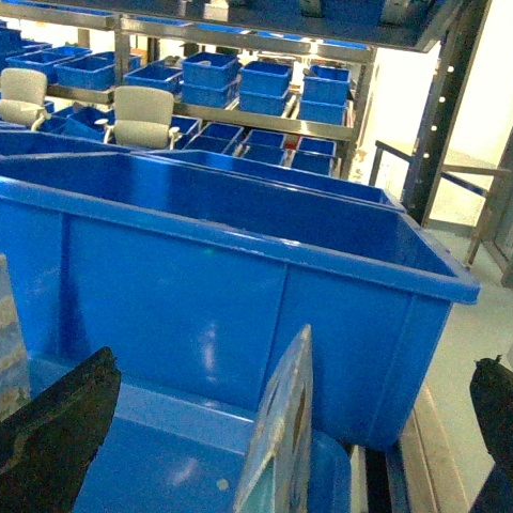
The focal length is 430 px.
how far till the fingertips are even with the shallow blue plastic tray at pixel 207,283 The fingertips would draw level with the shallow blue plastic tray at pixel 207,283 after a forward move of 216 mm.
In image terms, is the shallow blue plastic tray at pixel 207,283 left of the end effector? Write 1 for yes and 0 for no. 1
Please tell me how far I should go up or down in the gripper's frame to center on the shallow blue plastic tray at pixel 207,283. For the arm to point straight at the shallow blue plastic tray at pixel 207,283, its up/down shift in the gripper's frame is 117 mm down.
